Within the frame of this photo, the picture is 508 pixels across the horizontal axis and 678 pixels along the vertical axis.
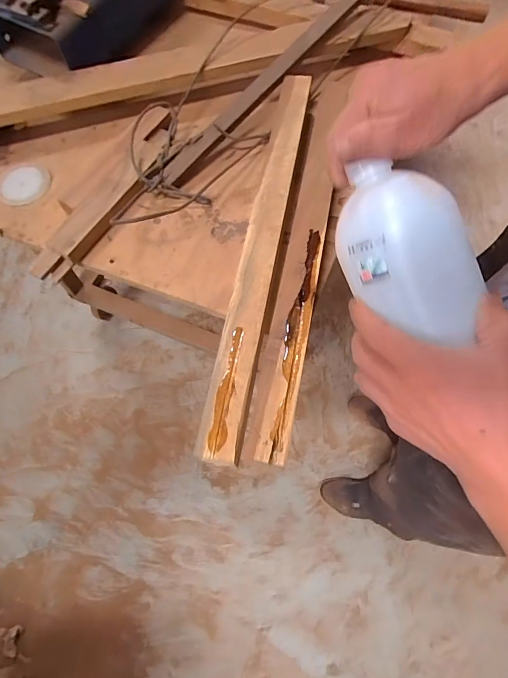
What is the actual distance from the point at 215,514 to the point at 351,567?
0.405 metres

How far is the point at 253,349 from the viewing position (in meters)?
0.474

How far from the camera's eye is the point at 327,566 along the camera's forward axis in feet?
3.558

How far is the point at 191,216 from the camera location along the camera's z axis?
632 millimetres

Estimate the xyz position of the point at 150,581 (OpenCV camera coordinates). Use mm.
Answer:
(-284, 667, 1060)

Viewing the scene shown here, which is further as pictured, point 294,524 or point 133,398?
point 133,398

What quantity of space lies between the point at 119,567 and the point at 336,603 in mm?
600

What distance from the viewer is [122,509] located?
1131mm

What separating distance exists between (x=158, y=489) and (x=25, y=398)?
1.750ft

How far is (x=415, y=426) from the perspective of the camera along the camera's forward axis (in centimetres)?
29.2

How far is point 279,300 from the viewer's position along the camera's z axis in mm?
502

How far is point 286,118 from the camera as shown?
0.637 m

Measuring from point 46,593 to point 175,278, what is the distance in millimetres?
1013

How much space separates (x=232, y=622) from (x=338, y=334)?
2.923 ft

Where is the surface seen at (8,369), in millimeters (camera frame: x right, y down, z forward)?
(-816, 101, 1284)

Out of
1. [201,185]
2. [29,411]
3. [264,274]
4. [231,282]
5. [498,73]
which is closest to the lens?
[498,73]

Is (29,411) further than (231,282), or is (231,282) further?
(29,411)

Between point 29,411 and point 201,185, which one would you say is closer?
point 201,185

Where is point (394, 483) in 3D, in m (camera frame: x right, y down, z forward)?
(0.219, 0.225, 0.613)

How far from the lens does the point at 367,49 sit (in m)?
0.741

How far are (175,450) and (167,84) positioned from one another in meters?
0.941

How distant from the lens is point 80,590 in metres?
1.048

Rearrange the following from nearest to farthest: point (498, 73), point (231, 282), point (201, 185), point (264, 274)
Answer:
point (498, 73), point (264, 274), point (231, 282), point (201, 185)
